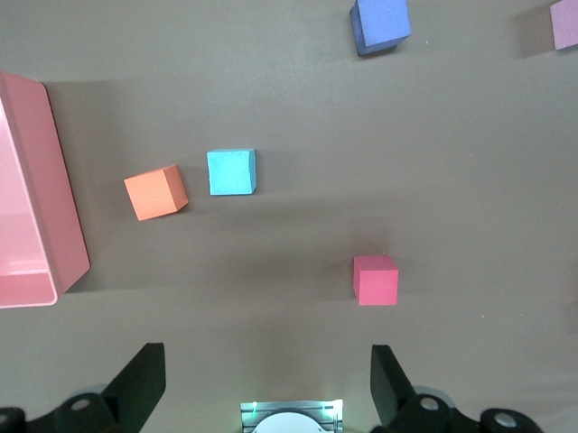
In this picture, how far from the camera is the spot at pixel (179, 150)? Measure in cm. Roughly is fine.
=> ~54 cm
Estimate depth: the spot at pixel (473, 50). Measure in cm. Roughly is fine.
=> ~50 cm
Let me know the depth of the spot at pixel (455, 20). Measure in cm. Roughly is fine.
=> ~49 cm
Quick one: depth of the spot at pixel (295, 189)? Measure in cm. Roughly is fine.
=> ~55 cm
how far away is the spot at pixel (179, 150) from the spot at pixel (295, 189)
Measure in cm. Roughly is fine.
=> ~19 cm
